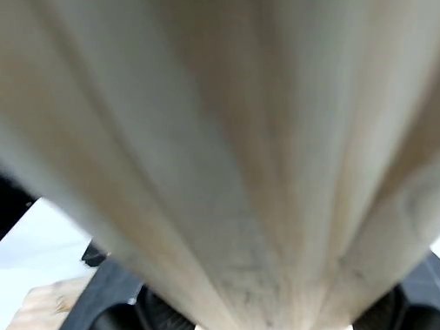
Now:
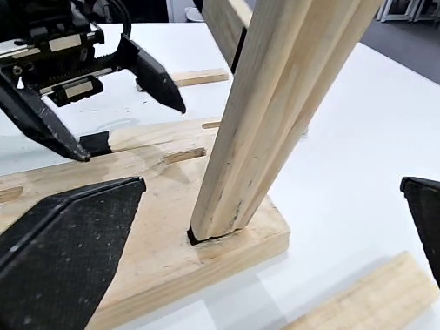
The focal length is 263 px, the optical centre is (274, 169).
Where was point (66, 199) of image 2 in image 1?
on the gripper
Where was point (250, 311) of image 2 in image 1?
out of view
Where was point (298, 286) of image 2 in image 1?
out of view
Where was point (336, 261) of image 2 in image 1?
out of view
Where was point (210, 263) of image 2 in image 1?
out of view
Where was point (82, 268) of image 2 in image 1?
on the gripper
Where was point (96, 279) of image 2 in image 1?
on the gripper
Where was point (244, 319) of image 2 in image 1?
out of view
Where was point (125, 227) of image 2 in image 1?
on the gripper
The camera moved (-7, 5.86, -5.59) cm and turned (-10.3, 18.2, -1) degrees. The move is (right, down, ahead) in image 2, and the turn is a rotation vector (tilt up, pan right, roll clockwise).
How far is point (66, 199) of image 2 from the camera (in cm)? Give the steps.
Same point in image 1: it moves with the camera, so can't triangulate
Depth ≈ 6.6 cm
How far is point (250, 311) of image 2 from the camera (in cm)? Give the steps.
Same point in image 1: out of view, so can't triangulate
Depth ≈ 17.6 cm
